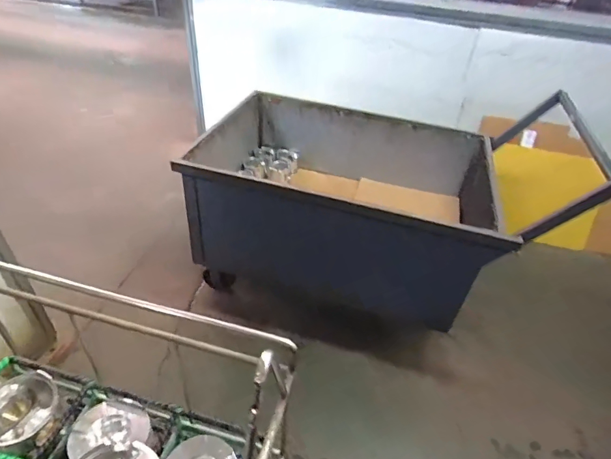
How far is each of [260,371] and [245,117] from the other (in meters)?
1.63

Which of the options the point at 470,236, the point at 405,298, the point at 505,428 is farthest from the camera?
the point at 505,428

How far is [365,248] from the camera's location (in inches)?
60.65

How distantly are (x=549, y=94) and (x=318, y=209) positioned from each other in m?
0.95

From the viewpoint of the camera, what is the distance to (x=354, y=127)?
75.20 inches

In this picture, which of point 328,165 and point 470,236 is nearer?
point 470,236

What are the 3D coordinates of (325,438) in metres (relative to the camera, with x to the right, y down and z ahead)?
(0.067, 0.709, 1.354)

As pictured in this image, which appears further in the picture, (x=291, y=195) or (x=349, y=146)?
(x=349, y=146)

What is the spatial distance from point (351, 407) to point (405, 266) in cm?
55.2

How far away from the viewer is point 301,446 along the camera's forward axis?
1344 mm

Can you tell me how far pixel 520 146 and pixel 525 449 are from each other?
4.719 ft

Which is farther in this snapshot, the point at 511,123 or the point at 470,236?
the point at 511,123

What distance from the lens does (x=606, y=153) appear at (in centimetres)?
119.6

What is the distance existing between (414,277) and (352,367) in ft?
1.37

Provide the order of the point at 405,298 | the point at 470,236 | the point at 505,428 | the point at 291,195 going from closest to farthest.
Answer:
1. the point at 470,236
2. the point at 291,195
3. the point at 405,298
4. the point at 505,428

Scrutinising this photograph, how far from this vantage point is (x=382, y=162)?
6.994ft

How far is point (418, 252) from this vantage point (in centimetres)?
145.4

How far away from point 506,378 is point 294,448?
100.6 cm

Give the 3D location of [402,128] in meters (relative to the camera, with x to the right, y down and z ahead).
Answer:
(0.455, -0.474, 1.876)

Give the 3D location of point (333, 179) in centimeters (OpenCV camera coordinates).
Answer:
(13.9, -24.4, 195.1)

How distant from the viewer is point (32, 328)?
1.44 metres

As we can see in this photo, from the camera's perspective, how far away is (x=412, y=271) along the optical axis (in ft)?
5.10

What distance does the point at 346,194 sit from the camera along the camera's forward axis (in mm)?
1956
